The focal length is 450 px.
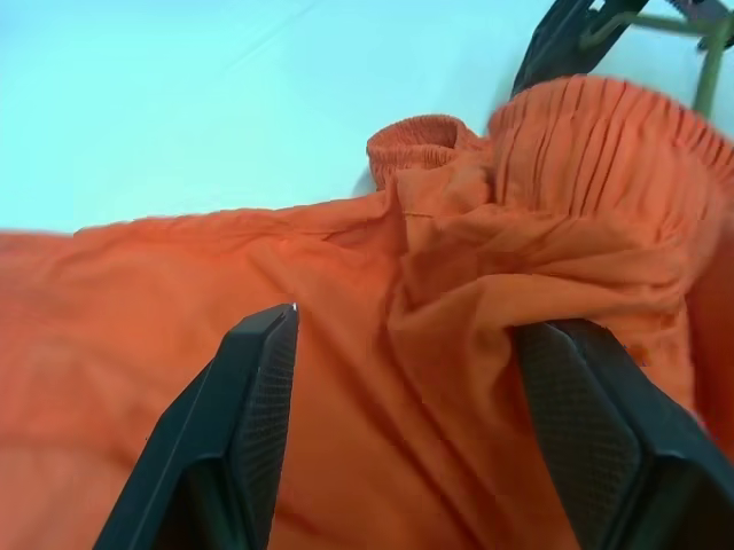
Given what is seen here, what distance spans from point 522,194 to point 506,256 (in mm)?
15

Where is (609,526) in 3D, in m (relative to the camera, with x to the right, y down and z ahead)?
(0.035, 0.036, 0.064)

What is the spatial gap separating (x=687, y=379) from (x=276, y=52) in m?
0.364

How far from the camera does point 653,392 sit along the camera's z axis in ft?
0.211

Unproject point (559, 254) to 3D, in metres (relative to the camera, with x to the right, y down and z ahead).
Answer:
(0.040, -0.004, 0.093)

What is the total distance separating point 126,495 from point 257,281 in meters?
0.125

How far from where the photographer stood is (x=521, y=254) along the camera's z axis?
0.317 feet

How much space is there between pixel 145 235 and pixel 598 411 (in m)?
0.196

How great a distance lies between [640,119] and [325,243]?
0.117 m

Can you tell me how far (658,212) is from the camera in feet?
0.304

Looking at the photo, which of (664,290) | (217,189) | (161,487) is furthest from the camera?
(217,189)

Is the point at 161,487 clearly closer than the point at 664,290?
Yes

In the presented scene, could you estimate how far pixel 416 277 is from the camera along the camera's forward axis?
123 millimetres

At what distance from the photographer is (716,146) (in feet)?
0.342

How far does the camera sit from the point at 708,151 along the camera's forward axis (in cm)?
10.4

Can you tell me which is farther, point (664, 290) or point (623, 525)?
point (664, 290)

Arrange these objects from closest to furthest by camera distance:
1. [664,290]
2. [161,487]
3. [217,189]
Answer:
[161,487] < [664,290] < [217,189]

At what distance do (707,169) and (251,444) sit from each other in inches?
4.52

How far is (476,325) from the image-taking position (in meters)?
0.092

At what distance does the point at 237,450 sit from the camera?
63mm

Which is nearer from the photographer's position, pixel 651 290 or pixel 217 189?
pixel 651 290

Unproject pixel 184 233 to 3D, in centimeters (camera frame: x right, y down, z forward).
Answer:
(-8.3, -1.9, 20.4)

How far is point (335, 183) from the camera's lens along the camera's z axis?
23.9cm
